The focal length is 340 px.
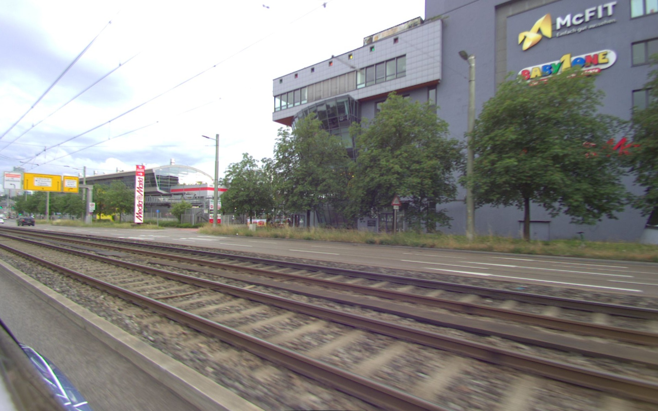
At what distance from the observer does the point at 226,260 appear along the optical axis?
12.4 meters

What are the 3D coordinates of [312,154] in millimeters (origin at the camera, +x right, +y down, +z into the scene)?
(-971, -4069, 28490)

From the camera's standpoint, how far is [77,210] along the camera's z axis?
64.9 metres

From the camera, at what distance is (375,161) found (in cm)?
2325

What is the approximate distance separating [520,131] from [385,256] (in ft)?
31.9

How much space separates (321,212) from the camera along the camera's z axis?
89.2ft

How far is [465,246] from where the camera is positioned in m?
18.0

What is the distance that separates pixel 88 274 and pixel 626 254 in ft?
63.0

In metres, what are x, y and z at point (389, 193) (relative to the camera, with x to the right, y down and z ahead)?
(4.10, -0.67, 21.48)

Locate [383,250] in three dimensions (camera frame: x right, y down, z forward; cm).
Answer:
(333, 250, 1902)

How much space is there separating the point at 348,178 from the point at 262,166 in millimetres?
7831

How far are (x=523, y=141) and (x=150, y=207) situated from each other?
7344cm

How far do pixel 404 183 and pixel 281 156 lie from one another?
11.8 meters

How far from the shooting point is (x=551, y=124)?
1639 centimetres

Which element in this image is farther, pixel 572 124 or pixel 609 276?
pixel 572 124

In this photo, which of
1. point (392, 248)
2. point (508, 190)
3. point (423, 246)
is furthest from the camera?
point (392, 248)

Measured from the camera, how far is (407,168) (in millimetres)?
22765

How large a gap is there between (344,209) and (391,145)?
6.24 metres

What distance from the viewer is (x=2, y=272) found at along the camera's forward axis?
8.74 metres

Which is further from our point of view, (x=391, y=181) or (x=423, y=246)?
(x=391, y=181)

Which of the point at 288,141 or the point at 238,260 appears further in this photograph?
the point at 288,141

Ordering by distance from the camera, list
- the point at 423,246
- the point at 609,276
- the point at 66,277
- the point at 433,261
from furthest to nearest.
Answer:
the point at 423,246 → the point at 433,261 → the point at 609,276 → the point at 66,277

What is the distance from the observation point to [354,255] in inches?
588
